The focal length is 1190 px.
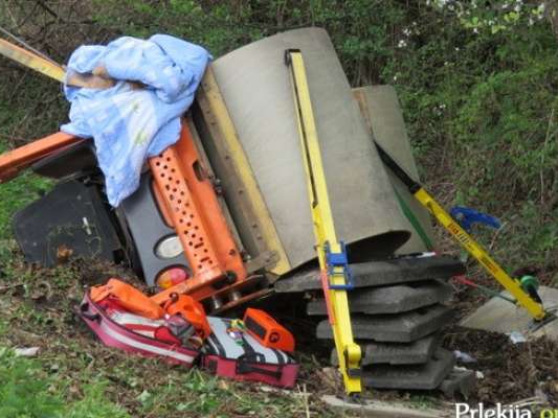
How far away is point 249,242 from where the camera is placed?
23.0 ft

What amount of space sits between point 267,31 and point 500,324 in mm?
4514

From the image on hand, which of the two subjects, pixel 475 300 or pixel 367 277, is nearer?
pixel 367 277

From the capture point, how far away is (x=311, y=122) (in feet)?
22.1

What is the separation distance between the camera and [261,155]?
23.0 ft

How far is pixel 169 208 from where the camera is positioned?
22.9 feet

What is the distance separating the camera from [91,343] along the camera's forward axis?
6.05 m

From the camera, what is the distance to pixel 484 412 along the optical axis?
5.97 metres

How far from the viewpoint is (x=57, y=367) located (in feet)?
17.7

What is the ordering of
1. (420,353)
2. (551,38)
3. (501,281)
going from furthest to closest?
(551,38)
(501,281)
(420,353)

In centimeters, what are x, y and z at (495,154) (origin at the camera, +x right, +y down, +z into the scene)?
(177, -45, 980)

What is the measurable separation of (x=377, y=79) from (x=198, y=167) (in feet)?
15.1

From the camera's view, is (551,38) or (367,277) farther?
(551,38)

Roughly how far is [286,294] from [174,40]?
1.82 metres

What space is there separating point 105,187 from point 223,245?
3.58 ft

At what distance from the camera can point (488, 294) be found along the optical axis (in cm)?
830

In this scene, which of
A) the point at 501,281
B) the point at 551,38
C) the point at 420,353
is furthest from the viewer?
the point at 551,38

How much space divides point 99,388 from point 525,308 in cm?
351

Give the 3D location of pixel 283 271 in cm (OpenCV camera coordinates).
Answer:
(2, 35, 675)

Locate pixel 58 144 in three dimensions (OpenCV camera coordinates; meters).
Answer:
(-1.36, -0.40, 7.35)

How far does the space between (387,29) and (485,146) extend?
1.97 m

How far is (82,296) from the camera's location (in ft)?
22.3

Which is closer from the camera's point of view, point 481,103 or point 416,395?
point 416,395
